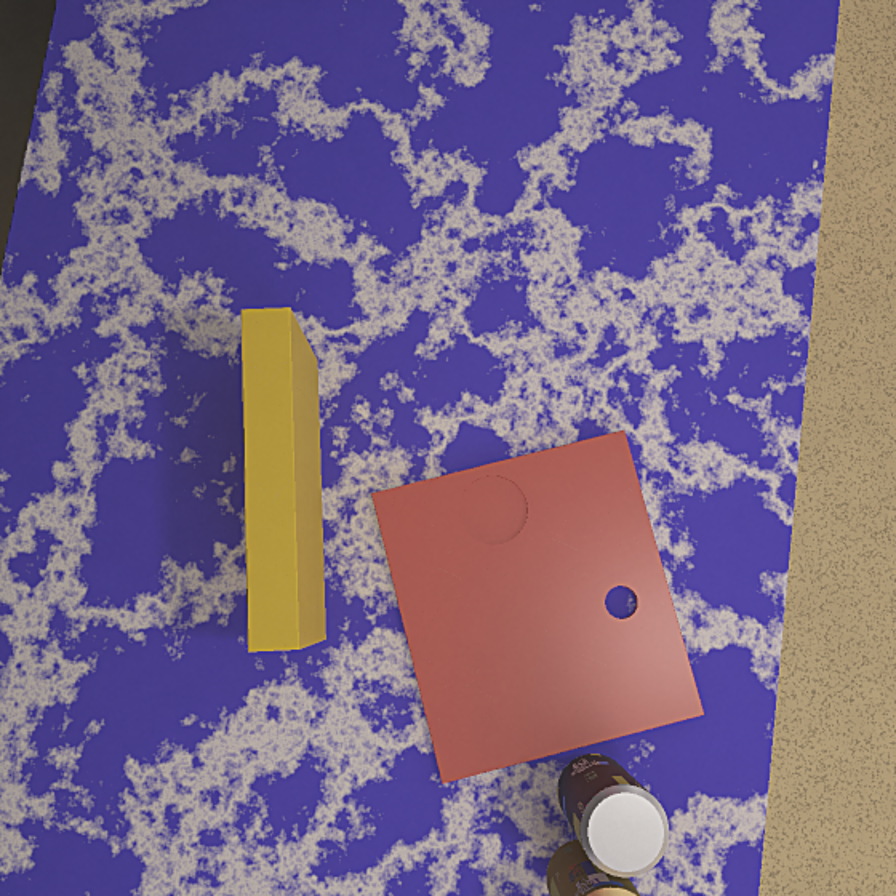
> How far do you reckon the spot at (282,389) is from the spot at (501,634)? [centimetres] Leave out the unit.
25.1
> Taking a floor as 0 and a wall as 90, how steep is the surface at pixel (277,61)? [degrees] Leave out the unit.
0
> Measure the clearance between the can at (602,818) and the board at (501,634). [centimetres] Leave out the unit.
0.6
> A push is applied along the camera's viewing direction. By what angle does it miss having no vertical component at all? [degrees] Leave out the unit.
82
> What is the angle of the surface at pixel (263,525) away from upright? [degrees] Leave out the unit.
90
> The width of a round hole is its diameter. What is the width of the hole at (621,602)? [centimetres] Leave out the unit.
2.4
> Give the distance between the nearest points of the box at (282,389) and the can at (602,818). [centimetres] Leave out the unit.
19.5
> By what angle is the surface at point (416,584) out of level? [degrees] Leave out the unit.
0
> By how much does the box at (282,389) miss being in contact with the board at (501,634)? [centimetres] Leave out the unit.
3.7
